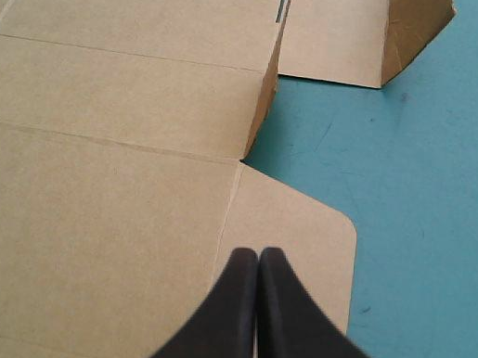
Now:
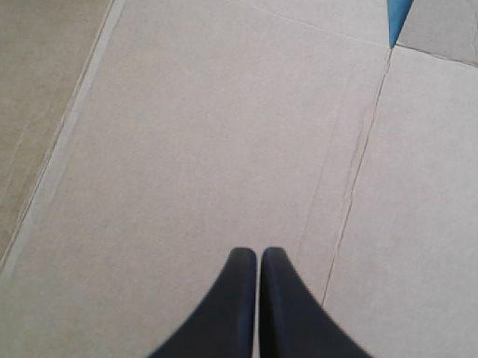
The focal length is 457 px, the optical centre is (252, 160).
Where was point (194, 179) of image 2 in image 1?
[226, 188]
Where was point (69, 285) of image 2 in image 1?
[128, 266]
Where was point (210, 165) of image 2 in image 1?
[238, 178]
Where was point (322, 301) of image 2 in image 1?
[328, 279]
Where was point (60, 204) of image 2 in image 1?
[125, 206]
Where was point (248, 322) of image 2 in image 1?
on the gripper
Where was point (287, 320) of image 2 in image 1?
on the gripper
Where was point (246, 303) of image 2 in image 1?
on the gripper
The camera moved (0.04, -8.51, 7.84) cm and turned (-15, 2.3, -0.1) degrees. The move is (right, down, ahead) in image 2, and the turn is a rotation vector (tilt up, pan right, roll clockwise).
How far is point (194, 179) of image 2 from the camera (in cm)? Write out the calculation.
Same point in image 1: (226, 188)
Lens distortion: small
With the camera's turn undone = (226, 188) rotated by (15, -2.3, 0.1) degrees = (207, 67)
Shift in y = 67 - 179 = -112 px
Pixels from centre = 67 - 160 = -93 px
Depth = (focal length × move down - pixels from centre × move ahead) / shift = (457 × (-8.51) - (-93) × 7.84) / (-112) = (-3889.07 - (-729.12)) / (-112) = -3159.95 / (-112) = 28.2 cm
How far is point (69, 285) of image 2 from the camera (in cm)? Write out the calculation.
Same point in image 1: (128, 266)
Lens distortion: small
With the camera's turn undone = (128, 266) rotated by (15, -2.3, 0.1) degrees = (111, 145)
Shift in y = 145 - 285 = -140 px
Pixels from centre = 145 - 160 = -15 px
Depth = (focal length × move down - pixels from centre × move ahead) / shift = (457 × (-8.51) - (-15) × 7.84) / (-140) = (-3889.07 - (-117.6)) / (-140) = -3771.47 / (-140) = 26.9 cm
